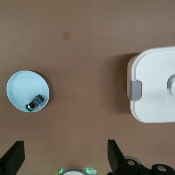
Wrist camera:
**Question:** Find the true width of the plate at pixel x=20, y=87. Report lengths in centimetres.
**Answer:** 18.7

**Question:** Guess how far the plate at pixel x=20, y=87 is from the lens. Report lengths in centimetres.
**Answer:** 61.2

